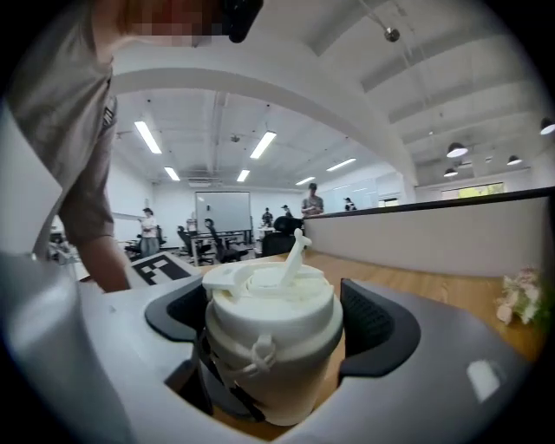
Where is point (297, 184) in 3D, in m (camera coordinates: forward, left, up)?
(6.667, -1.071, 1.750)

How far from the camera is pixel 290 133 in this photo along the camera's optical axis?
3705 millimetres

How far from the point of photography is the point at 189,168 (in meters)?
4.713

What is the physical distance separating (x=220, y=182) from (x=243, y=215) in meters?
3.642

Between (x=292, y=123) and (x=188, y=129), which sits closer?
(x=188, y=129)

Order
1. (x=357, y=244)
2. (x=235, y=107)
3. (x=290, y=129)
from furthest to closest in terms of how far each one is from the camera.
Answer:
(x=290, y=129) → (x=235, y=107) → (x=357, y=244)

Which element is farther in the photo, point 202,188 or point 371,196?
point 202,188

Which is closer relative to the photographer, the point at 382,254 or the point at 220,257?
the point at 382,254

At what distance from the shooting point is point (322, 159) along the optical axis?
5.624 meters

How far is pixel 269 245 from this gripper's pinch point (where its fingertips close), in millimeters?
988

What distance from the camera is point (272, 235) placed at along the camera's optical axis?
105.9 centimetres

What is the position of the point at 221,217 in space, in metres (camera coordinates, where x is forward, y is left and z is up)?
(2.717, 1.212, 0.011)

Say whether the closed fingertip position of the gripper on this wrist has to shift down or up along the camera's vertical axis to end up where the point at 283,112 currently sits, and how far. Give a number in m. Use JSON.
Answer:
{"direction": "up", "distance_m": 2.738}

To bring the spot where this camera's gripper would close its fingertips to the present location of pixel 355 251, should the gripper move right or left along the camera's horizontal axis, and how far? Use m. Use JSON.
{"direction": "right", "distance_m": 0.427}

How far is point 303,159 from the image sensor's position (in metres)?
5.603

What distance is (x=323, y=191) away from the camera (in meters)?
6.133

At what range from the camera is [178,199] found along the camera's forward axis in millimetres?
4999

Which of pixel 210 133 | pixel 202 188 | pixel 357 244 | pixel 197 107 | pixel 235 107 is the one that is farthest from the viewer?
pixel 202 188

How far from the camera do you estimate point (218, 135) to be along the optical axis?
10.070 ft

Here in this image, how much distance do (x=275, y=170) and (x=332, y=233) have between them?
6.308 metres

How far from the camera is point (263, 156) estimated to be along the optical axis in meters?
5.022

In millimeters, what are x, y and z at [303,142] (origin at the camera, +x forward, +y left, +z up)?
(4250, -917, 2678)

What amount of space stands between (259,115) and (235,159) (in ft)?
8.010

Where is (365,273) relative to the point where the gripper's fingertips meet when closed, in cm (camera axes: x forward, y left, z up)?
(33.8, -36.1, -17.1)

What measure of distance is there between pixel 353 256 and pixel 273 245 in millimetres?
643

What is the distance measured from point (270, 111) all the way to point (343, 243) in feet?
11.543

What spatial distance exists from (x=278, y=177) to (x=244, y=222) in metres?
4.559
